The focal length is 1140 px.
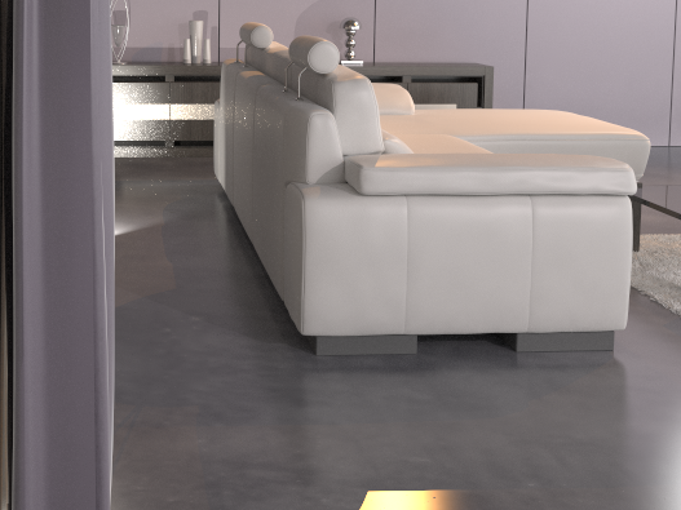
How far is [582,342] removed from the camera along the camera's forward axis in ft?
11.0

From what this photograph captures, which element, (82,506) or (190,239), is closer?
(82,506)

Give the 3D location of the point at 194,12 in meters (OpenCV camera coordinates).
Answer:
(-0.91, -1.52, 7.03)

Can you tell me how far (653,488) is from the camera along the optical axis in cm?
249

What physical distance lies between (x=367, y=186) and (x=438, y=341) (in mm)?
557

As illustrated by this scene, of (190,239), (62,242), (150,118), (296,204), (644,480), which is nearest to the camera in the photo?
(62,242)

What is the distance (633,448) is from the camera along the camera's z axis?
2690mm

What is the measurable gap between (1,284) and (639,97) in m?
6.34

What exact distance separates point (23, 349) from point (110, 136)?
1.14ft

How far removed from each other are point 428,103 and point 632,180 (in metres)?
3.83

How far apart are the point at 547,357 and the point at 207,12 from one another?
4.38 m

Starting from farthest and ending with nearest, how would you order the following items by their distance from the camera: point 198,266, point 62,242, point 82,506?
point 198,266 > point 82,506 > point 62,242

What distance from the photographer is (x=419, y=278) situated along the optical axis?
319 centimetres

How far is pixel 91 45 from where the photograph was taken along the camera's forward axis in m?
1.52

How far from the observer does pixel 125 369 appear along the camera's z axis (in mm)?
3046

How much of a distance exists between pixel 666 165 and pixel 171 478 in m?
5.17

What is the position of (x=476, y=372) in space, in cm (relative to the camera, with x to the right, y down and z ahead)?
(35, 31, 315)

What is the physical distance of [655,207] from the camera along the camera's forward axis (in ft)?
13.6

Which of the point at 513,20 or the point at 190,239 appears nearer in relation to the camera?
the point at 190,239

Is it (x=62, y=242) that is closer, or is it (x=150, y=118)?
(x=62, y=242)

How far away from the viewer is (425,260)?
10.4 ft

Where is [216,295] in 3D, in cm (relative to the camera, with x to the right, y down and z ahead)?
(-41, 13, 381)

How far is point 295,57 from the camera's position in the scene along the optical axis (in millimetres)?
3607
